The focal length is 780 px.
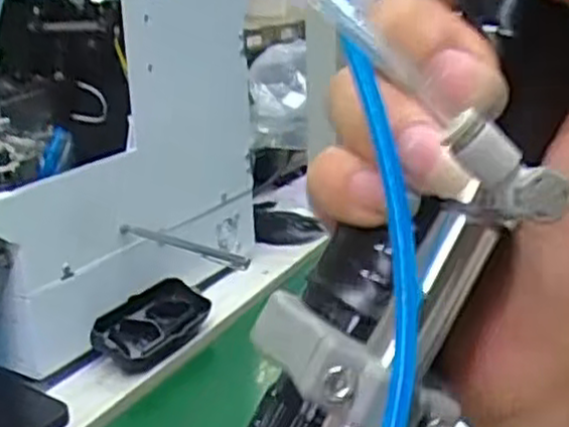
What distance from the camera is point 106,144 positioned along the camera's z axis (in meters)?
0.66

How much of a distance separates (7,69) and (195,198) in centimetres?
19.5

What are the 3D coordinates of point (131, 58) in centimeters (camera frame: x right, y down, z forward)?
(-12.1, -12.2, 61.8)

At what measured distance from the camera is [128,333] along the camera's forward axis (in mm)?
607

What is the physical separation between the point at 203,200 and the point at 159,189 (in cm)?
4.4

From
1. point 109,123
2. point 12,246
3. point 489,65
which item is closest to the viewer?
point 489,65

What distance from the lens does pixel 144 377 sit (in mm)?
572

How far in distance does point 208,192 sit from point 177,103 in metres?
0.11

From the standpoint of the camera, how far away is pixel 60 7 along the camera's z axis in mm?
615

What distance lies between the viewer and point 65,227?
55.5 cm

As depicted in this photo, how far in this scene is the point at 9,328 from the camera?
1.874 ft

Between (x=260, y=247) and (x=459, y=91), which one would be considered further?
(x=260, y=247)

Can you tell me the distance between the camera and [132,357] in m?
0.59

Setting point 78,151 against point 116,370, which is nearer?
point 116,370

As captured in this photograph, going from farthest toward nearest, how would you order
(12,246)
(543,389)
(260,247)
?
1. (260,247)
2. (12,246)
3. (543,389)

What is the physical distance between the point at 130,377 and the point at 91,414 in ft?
0.17

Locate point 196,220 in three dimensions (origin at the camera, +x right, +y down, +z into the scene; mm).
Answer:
(-82, 6, 728)

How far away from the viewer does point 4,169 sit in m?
0.51

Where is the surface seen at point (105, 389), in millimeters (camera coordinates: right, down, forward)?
(-132, 129, 572)

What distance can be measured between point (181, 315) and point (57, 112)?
0.664 feet

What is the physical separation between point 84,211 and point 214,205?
0.19 metres

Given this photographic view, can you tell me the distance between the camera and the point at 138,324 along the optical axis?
24.26 inches

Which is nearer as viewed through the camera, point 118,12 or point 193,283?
point 118,12
